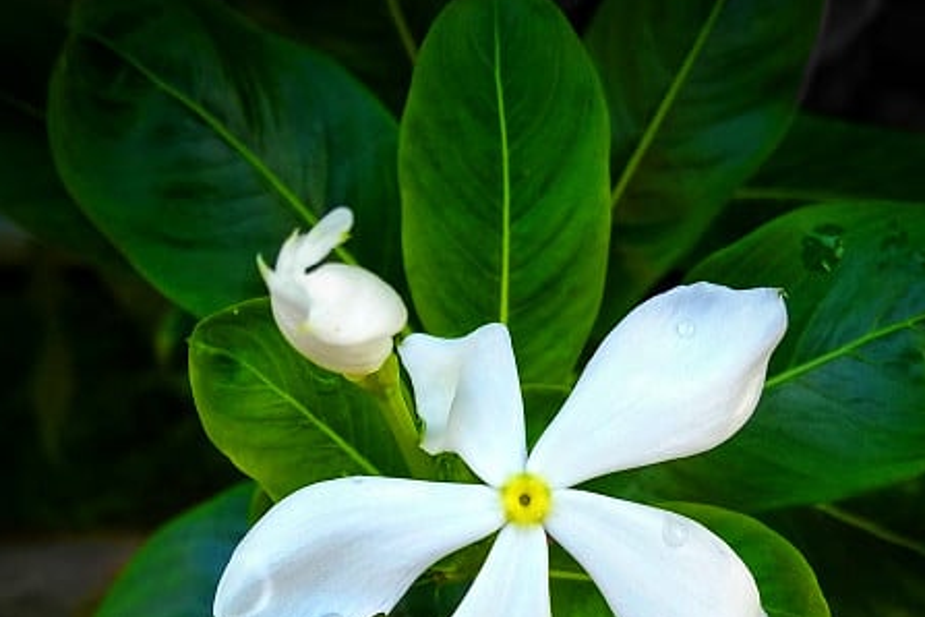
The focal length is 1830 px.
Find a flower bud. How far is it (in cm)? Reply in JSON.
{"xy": [332, 301], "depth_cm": 12.2}
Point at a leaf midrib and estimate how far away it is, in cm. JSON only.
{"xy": [688, 63], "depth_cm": 16.2}
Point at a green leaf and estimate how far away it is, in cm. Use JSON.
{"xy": [702, 59], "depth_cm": 16.1}
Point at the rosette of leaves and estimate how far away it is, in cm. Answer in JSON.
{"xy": [543, 255], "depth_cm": 15.0}
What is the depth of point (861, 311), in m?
0.147
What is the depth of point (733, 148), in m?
0.163
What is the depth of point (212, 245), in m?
0.158
